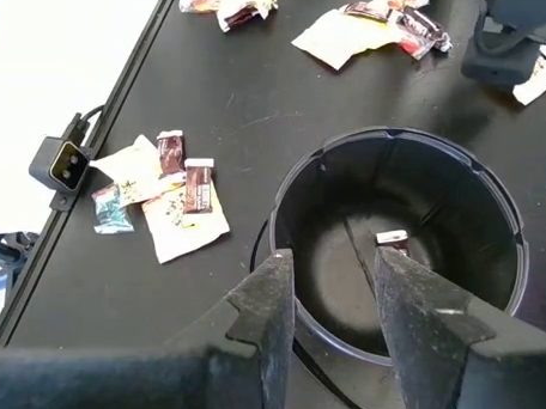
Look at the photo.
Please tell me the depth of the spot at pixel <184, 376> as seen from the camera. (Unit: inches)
1.4
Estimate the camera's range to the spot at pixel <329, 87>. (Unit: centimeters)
48.0
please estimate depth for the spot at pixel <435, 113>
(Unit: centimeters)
45.7
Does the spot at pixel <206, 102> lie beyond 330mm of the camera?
yes
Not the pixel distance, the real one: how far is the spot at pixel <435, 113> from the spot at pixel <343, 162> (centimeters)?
20.4
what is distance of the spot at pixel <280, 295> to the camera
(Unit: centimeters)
8.0
